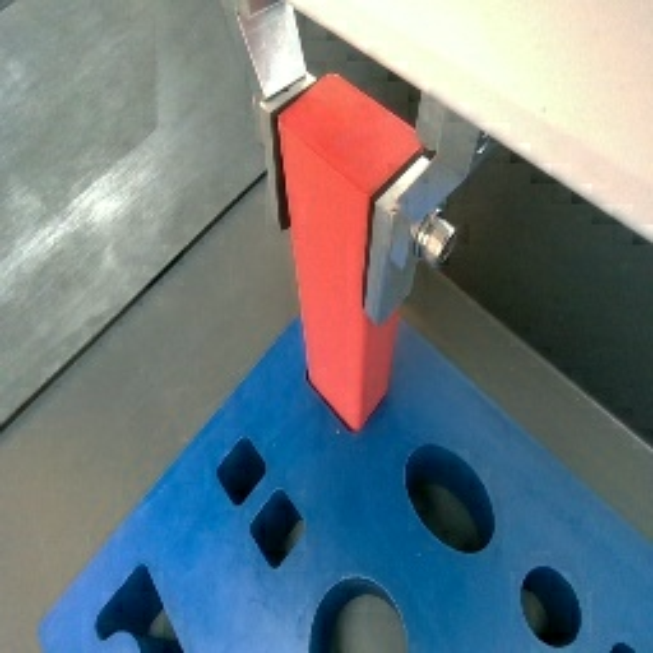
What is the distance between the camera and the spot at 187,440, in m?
About 0.291m.
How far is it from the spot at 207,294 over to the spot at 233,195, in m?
About 0.084m.
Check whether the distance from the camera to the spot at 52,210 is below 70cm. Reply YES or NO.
YES.
